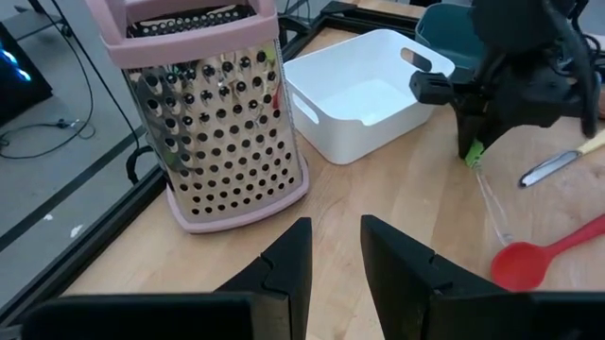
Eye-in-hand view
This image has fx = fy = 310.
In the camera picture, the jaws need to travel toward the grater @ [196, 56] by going up.
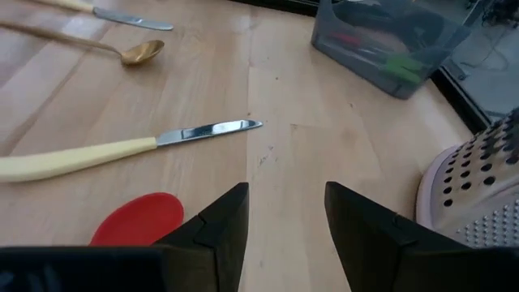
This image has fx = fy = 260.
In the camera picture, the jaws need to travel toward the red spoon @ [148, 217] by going down.
